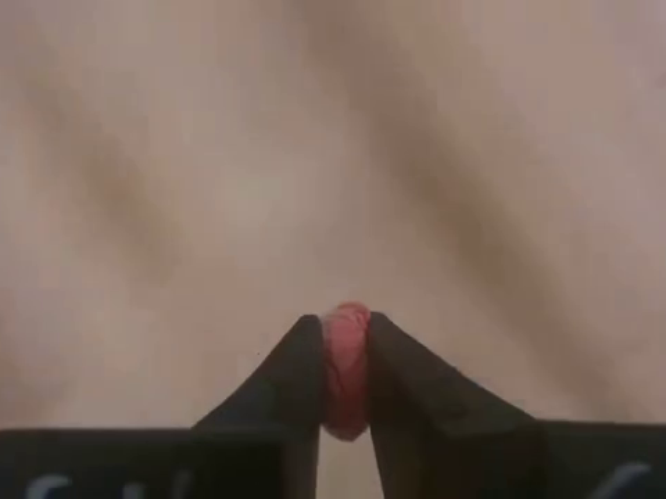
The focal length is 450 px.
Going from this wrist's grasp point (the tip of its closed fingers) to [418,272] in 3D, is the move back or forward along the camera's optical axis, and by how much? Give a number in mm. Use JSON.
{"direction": "forward", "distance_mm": 102}

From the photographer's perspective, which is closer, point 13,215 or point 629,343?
point 629,343

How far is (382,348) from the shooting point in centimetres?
8.6

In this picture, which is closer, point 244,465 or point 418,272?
point 244,465

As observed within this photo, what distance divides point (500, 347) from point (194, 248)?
0.153 meters

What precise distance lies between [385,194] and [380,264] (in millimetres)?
32

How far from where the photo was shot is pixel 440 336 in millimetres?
214

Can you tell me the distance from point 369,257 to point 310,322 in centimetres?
11.6

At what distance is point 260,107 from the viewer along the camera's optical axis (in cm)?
20.9

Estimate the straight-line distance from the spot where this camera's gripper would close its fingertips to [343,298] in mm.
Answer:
107

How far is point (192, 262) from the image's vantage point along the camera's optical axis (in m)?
0.221

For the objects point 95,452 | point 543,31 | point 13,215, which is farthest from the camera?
point 13,215

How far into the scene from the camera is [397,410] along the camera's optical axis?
0.246 ft

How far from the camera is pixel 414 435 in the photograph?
69mm

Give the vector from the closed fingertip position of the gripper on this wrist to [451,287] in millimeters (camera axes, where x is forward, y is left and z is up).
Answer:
(101, -52, 2)

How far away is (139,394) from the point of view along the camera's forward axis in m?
0.233

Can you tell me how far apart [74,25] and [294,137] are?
12.5 centimetres

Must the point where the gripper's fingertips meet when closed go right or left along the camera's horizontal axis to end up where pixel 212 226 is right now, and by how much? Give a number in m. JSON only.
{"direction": "left", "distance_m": 0.062}

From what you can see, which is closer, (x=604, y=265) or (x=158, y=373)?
(x=604, y=265)

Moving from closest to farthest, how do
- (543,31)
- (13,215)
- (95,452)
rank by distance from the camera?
(95,452)
(543,31)
(13,215)

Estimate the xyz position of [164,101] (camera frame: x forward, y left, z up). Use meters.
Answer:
(0.213, 0.082, 0.072)

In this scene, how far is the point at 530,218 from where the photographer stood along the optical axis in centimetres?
20.4

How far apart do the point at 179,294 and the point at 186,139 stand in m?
0.078

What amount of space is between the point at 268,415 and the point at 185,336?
0.181 metres

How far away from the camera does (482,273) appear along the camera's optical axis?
0.685ft

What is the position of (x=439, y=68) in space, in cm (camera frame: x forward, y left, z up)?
(20.0, -4.6, 7.9)

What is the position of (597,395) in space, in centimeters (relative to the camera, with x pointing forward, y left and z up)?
(21.0, -11.9, -6.6)
